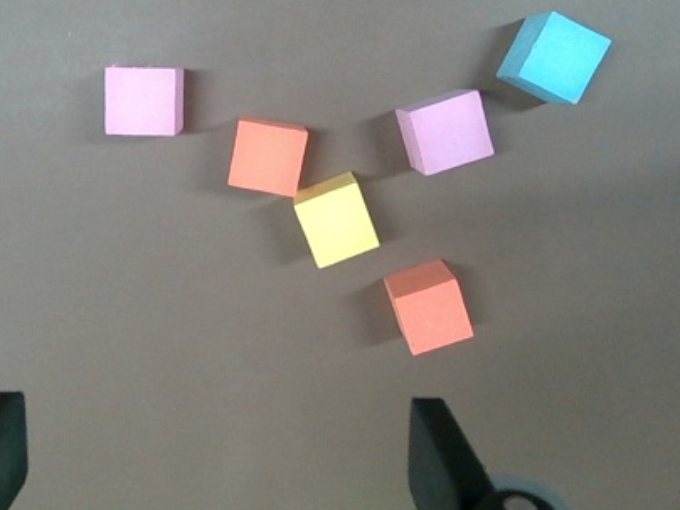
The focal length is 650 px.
Jaw opening for the light blue cube at x=554, y=54?
(1) 2.9 inches
(2) 0.8 inches
(3) 0.4 inches
(4) 1.5 inches
1
Can you estimate how wide the small matte pink foam cube at x=446, y=133 actually is?
(1) 4.5 inches
(2) 2.9 inches
2
What's the orange block at x=425, y=293's width?
(1) 1.1 inches
(2) 1.6 inches
(3) 2.5 inches
3
Using depth, how far is the small matte pink foam cube at x=446, y=133 from the orange block at x=425, y=293?
(1) 12.9 inches
(2) 5.8 inches
(3) 3.9 inches
(4) 8.6 inches
2
